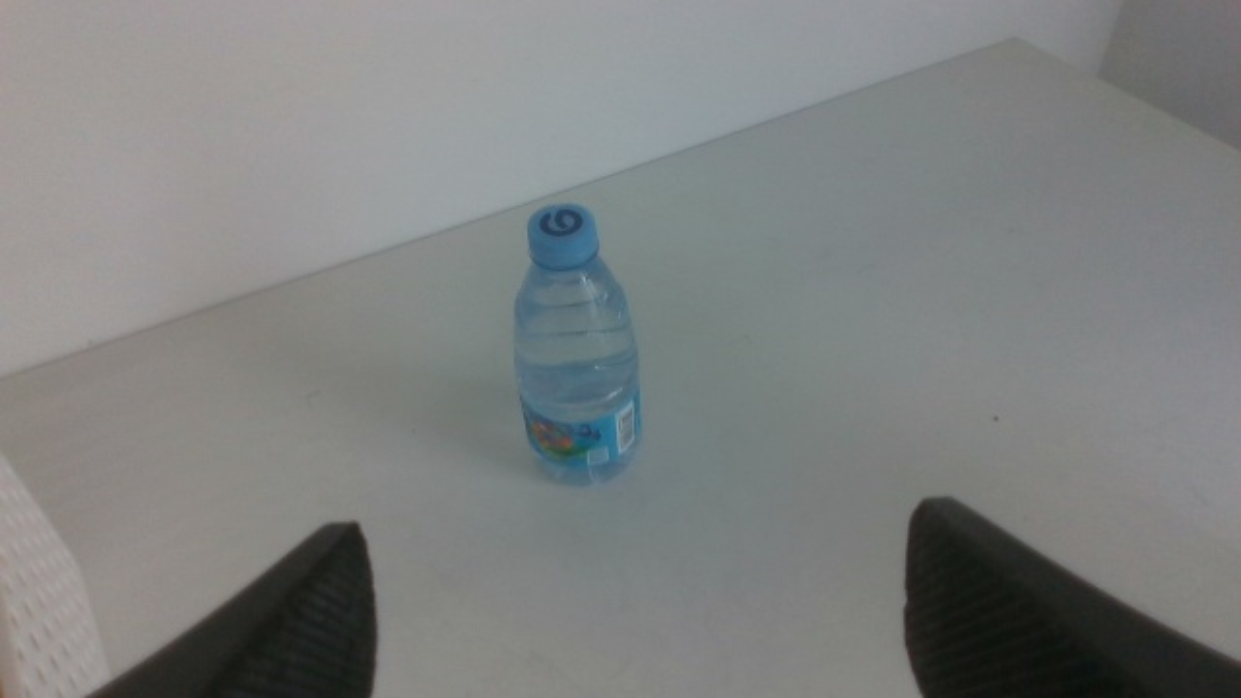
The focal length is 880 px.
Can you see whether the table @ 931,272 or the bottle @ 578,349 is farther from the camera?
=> the table
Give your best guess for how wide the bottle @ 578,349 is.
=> 2.3 inches
